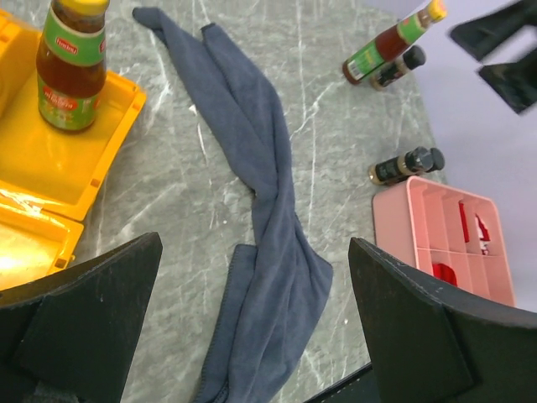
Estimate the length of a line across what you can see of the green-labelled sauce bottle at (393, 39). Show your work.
True size ≈ 4.4 cm
Edge pixels: (387, 29), (402, 51)
Size in pixels = √((402 - 387)² + (51 - 29)²) = 27 px
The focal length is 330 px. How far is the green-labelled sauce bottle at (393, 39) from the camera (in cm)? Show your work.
Distance = focal length × true size / size in pixels = 330 × 4.4 / 27 = 53.8 cm
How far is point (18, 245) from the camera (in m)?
0.306
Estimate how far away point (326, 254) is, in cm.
51.0
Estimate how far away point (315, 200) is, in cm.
52.5
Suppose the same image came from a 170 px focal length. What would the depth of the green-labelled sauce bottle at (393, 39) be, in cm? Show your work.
Distance = focal length × true size / size in pixels = 170 × 4.4 / 27 = 27.7 cm
